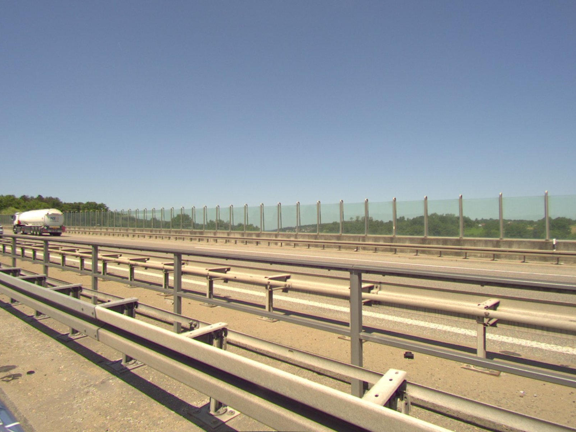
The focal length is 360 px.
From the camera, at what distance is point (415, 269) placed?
1453 centimetres

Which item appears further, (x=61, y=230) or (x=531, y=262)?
(x=61, y=230)

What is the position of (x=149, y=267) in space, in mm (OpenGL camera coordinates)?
(-2691, -968, -6820)

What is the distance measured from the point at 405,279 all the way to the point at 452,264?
773cm

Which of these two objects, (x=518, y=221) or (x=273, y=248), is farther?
(x=273, y=248)

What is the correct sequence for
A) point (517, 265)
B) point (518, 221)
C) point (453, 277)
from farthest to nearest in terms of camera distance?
point (518, 221), point (517, 265), point (453, 277)

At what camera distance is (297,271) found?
12.7m

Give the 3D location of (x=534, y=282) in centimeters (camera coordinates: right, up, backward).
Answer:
(755, -197, -1149)

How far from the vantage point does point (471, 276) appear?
12.5 meters

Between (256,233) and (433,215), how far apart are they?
15.0 metres

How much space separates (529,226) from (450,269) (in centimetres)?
737

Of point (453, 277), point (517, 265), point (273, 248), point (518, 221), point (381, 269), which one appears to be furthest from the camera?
point (273, 248)

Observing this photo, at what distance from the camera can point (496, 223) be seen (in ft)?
67.9

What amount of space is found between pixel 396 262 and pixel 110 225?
44.7 metres

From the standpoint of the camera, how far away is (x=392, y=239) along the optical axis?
78.5 feet

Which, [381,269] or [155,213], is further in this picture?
[155,213]

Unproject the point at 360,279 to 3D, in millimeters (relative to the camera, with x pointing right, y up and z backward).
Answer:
(2163, -1852, -10965)

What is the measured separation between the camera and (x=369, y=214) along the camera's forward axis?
25161mm

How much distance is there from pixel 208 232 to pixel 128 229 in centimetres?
1660

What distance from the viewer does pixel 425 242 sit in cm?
2268

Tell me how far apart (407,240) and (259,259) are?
1054cm

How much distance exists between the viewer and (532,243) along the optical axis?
19.4 meters

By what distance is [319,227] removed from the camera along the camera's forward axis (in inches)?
1084
